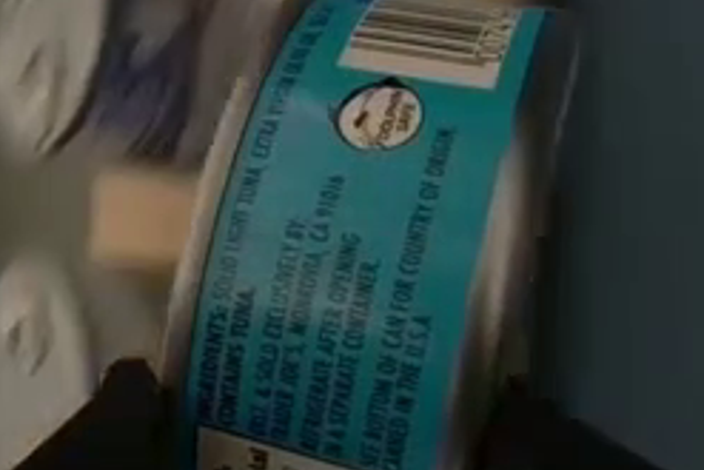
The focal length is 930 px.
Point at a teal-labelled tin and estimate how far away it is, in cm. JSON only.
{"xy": [366, 306], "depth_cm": 8.7}
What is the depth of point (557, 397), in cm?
26.8
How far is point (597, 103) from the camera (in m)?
0.26
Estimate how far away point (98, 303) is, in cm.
27.9
